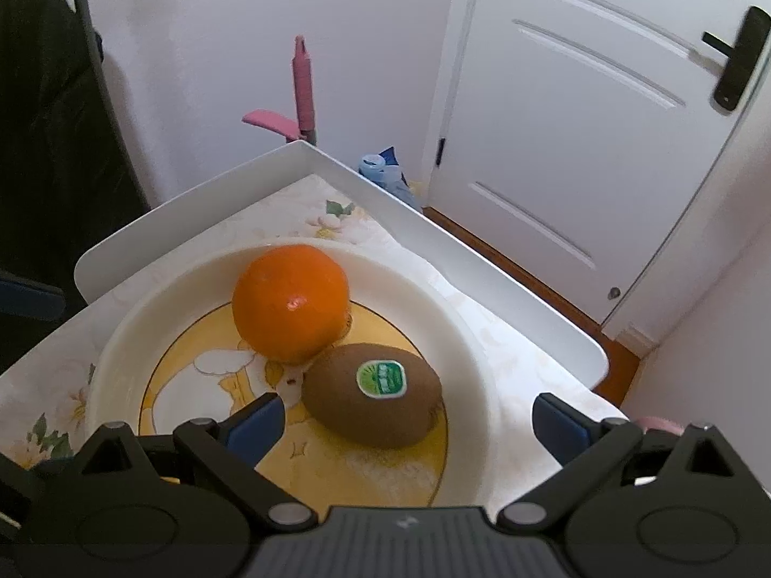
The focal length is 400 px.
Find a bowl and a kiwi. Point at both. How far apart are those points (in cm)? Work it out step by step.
Bowl: pixel (132, 317), depth ~ 17.7 cm
Kiwi: pixel (374, 395), depth ~ 16.6 cm
Difference across the image ~ 13.6 cm
Depth difference = 17.7 - 16.6 = 1.1 cm
Straight-line distance = sqrt(difference across the image**2 + depth difference**2) = sqrt(13.6**2 + 1.1**2) = 13.6 cm
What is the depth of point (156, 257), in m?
0.231
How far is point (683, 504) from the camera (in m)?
0.050
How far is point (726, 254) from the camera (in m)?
0.787
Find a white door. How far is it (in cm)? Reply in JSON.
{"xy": [589, 107], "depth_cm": 85.3}
